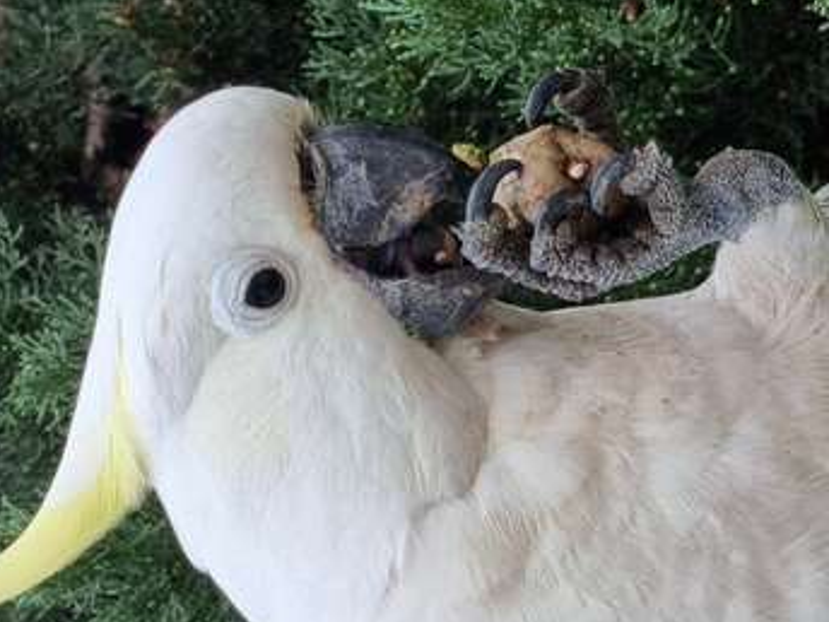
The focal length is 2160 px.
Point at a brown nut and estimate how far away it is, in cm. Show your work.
Position in the image: (548, 167)
Opposite edges: (495, 201), (596, 138)
Size in pixels = √((596 − 495)² + (201 − 138)²) = 119 px
True size ≈ 2.4 cm
Depth = focal length × true size ÷ size in pixels = 2160 × 2.4 ÷ 119 = 43.6 cm
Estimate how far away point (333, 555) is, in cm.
42.2
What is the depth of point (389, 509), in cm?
42.0
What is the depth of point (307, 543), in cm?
42.4
